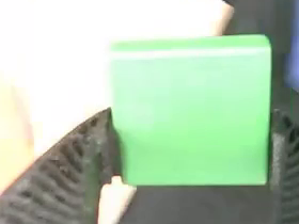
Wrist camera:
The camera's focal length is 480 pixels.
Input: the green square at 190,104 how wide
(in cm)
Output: approx. 4.0 cm
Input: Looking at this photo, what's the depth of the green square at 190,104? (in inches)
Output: approx. 4.8 in
